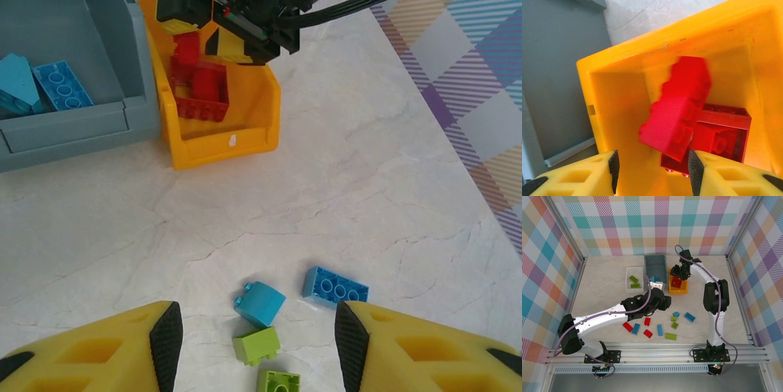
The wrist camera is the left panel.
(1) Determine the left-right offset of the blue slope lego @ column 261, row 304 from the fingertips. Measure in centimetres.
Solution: 0.4 to the right
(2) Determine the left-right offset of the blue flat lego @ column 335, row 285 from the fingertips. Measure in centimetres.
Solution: 8.1 to the right
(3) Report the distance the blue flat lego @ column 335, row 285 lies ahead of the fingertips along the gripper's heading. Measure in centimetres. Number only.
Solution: 18.5
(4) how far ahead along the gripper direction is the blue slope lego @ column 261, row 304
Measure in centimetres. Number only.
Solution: 14.7
